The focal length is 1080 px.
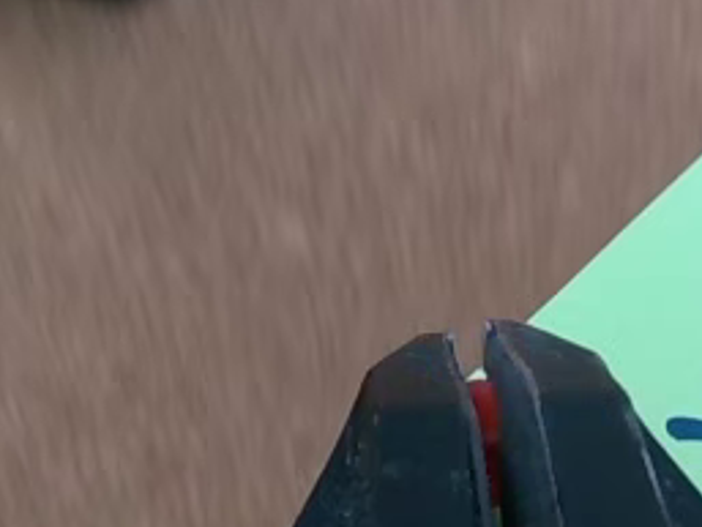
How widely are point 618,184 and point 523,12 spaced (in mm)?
40

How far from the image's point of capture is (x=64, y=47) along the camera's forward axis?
0.181 metres

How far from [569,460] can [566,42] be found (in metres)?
0.116

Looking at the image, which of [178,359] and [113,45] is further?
[113,45]

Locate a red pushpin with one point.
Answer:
[482, 405]

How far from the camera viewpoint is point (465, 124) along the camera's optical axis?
0.541 ft

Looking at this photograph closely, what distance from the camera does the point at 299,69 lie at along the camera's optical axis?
174 mm

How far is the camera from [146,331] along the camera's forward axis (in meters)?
0.144

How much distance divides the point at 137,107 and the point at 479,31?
2.24 inches

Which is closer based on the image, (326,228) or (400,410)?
(400,410)

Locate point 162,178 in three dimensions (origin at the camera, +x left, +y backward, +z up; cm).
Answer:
(2.8, -16.1, 1.3)

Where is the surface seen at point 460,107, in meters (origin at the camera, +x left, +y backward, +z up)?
(-0.017, -0.167, 0.024)

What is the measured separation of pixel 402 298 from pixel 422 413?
0.222 ft

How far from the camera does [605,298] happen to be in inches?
4.81

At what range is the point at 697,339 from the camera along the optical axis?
0.115 meters

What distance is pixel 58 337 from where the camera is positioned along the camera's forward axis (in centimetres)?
14.4

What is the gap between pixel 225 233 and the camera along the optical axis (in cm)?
15.4
